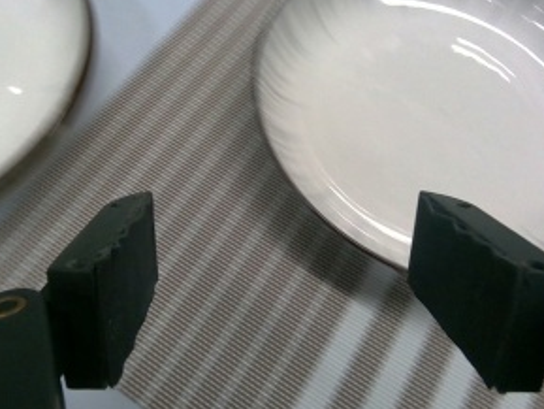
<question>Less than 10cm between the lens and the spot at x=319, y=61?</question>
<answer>no</answer>
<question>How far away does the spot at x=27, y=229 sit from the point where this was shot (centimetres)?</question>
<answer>It's 17.8cm away.</answer>
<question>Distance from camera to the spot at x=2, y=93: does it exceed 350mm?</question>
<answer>no</answer>
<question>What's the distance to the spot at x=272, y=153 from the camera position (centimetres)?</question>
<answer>Close to 16.5cm.</answer>
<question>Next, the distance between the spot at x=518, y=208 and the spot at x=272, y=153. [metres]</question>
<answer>Around 0.116m.</answer>
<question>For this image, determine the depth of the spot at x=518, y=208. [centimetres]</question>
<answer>It's 19.1cm away.</answer>
